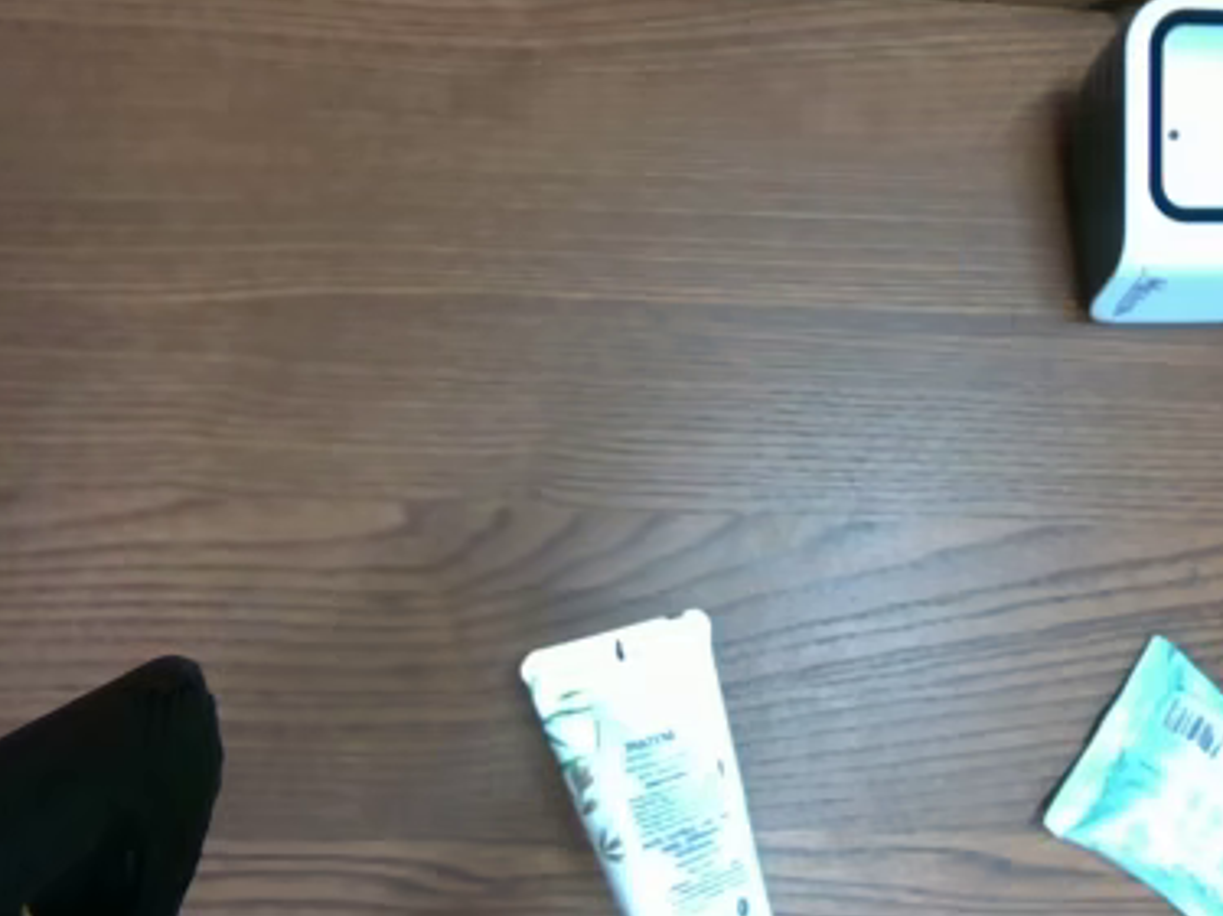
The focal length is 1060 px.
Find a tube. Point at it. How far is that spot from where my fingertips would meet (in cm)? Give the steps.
Where the fingertips would meet: pixel (747, 721), depth ≈ 9.5 cm
Tube: pixel (624, 686), depth ≈ 38.1 cm
Ahead = object depth − fingertip depth = 38.1 − 9.5 = 28.6 cm
Right of the fingertips ≈ -4.7 cm
Down from the fingertips ≈ 8.9 cm
Total distance = √(ahead² + right² + down²) = √(28.6² + (-4.7)² + 8.9²) = 30.3 cm
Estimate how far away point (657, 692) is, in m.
0.386
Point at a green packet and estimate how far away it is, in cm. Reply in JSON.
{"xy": [1188, 800], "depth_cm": 41.4}
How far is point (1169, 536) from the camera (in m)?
0.449
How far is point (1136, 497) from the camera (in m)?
0.453
